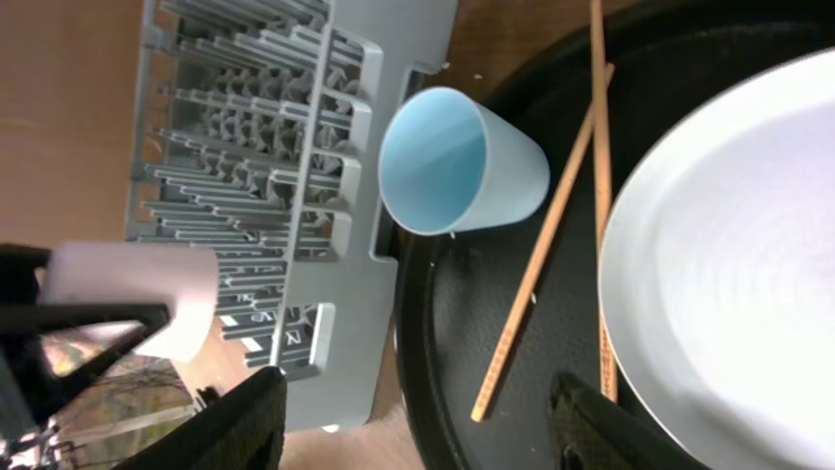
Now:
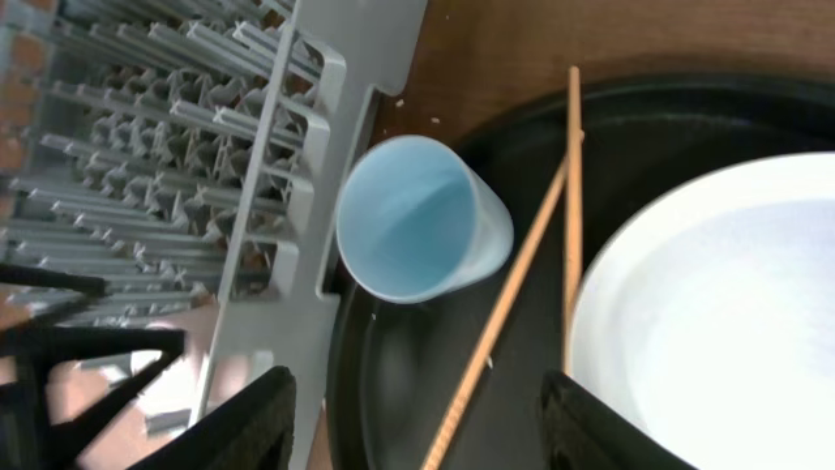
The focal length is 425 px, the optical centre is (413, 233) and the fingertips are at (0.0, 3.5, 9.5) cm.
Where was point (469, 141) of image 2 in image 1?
[500, 91]
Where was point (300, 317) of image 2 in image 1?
[358, 275]
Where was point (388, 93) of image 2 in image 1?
[427, 72]
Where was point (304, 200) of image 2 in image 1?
[354, 175]
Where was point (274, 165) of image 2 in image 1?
[336, 146]
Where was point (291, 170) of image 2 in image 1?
[344, 150]
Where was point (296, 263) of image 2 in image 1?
[350, 229]
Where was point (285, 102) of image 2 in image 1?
[329, 93]
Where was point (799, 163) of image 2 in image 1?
out of view
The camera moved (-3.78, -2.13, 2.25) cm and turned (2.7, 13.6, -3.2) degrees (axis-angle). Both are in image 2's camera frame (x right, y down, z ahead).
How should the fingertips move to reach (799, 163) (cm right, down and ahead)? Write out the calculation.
Match in image 1: out of view, so can't triangulate
Depth by eye ≈ 17.7 cm
Right of the camera ≈ 16.3 cm
Down from the camera ≈ -2.9 cm
Offset = (right, down, depth) - fingertips = (16.3, -2.9, 17.7) - (0.0, 3.5, 9.5) = (16.3, -6.4, 8.2) cm
Between the fingers? no
